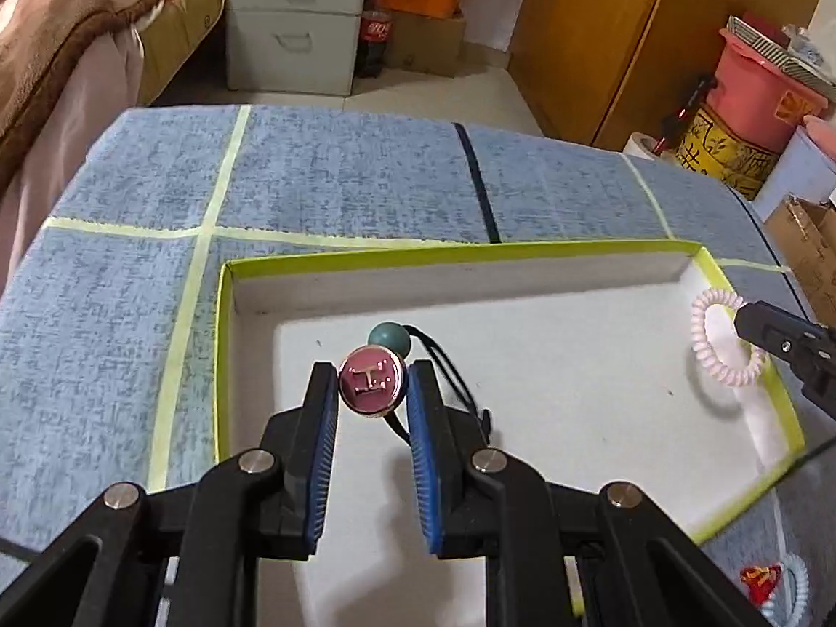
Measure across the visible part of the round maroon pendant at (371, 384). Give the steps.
Real span ≈ 2.1 cm
Opposite edges: (371, 344), (371, 416)
Span in the image = 416 - 344 = 72 px
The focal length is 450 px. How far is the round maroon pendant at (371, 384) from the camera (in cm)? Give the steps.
Distance from the camera = focal length · real span / span in the image = 450 · 2.1 / 72 = 13.1 cm
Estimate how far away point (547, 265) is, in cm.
21.1
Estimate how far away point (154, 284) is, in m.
0.19
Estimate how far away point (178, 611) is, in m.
0.04
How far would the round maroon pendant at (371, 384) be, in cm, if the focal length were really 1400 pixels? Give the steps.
Distance from the camera = focal length · real span / span in the image = 1400 · 2.1 / 72 = 40.8 cm
